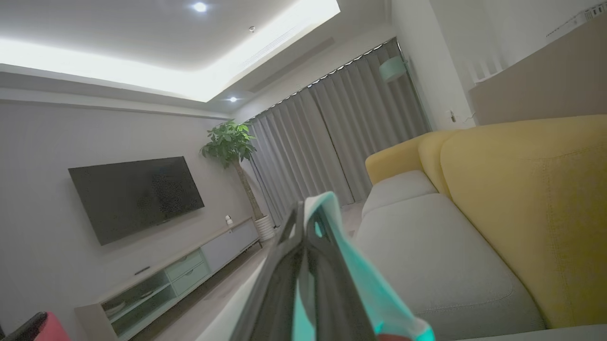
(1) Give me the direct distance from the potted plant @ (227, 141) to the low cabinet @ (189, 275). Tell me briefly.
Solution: Looks like 2.02 meters.
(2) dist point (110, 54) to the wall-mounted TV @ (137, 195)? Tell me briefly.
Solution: It's about 1.55 meters.
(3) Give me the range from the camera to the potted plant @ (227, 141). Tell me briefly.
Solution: It's about 3.56 meters away.
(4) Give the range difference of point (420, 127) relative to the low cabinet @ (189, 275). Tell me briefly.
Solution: Around 1.13 meters, I think.
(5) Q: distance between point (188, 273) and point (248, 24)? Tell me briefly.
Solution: roughly 2.89 meters
